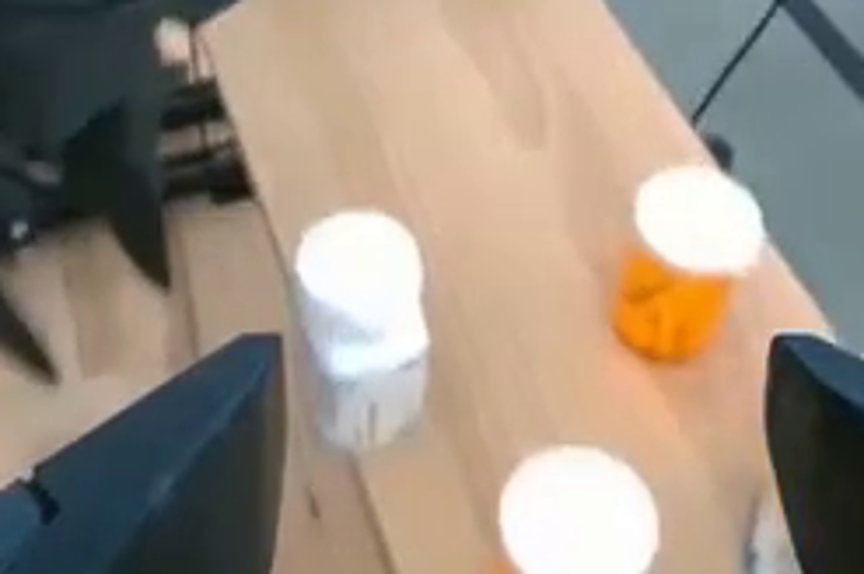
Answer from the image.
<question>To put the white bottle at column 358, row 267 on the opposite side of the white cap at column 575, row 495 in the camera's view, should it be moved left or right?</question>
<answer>right</answer>
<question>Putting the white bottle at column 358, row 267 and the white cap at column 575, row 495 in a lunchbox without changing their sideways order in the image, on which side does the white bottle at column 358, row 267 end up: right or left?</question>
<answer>left</answer>
